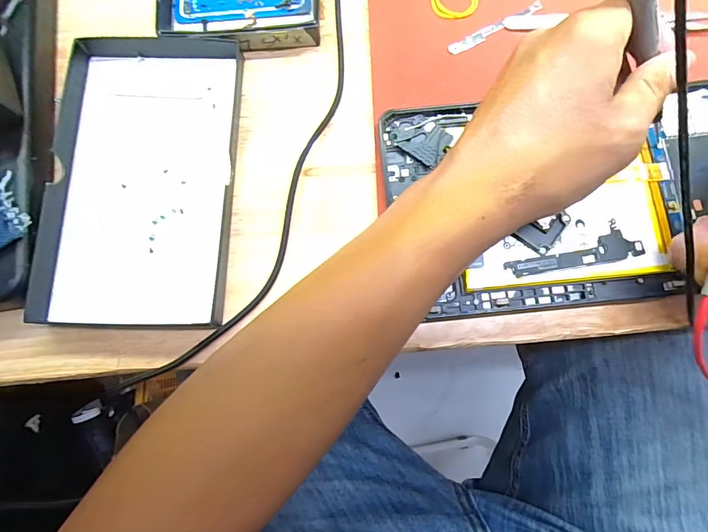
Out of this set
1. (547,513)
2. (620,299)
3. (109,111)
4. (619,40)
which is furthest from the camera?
(547,513)

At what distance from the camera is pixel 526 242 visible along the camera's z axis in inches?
8.69

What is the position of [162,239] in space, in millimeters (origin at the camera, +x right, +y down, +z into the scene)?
(-113, -16, 240)

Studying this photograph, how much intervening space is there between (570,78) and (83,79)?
275 mm

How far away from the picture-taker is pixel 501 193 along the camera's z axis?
0.545ft

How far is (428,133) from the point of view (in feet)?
0.77

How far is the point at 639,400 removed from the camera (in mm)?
287

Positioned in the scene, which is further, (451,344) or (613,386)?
(613,386)

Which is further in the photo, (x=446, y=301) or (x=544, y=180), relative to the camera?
(x=446, y=301)

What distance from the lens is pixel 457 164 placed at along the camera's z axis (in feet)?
0.58

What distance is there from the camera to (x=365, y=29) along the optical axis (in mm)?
258

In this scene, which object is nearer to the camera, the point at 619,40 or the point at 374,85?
the point at 619,40

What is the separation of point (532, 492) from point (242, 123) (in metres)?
0.39

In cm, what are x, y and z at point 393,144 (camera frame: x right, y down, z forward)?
(2.3, -7.2, 23.6)

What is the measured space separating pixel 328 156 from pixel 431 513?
295mm

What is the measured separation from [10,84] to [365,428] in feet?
1.23

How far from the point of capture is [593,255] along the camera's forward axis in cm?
21.9

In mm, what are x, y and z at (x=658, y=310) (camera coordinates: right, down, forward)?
(172, 25, 225)

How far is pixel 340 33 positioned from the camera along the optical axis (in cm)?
25.3

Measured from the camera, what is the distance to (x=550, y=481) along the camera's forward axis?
34.0 cm

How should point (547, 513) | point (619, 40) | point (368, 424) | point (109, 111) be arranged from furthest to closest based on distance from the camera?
point (368, 424), point (547, 513), point (109, 111), point (619, 40)

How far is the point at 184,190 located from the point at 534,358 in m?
0.32

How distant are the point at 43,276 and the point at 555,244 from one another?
0.930ft
